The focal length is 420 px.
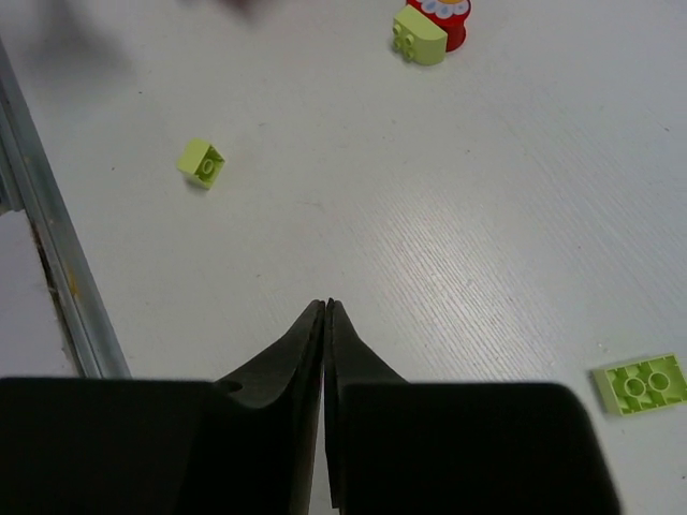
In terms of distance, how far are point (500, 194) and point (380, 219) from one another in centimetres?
10.1

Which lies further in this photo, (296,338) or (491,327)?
(491,327)

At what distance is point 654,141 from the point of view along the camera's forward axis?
338mm

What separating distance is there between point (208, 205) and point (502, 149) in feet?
0.860

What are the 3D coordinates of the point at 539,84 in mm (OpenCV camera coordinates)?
(171, -157, 364)

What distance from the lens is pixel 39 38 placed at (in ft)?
1.517

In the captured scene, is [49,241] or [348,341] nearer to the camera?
[348,341]

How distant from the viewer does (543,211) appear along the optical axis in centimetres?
33.7

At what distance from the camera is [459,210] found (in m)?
0.346

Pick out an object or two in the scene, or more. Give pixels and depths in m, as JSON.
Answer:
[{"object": "lime brick", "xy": [420, 38], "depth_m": 0.357}, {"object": "metal rail", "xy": [54, 269], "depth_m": 0.386}, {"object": "flat lime plate", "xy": [642, 385], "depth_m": 0.278}]

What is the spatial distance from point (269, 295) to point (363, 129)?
16.9cm

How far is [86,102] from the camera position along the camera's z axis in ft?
1.412

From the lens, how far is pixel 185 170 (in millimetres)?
357

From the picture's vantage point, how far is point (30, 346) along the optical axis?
36.6 centimetres

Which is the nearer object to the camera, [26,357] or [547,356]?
[547,356]

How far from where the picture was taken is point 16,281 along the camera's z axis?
1.259 ft

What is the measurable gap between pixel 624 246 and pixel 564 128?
11.0cm

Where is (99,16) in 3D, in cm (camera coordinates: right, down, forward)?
(-26.9, -27.2, 45.8)
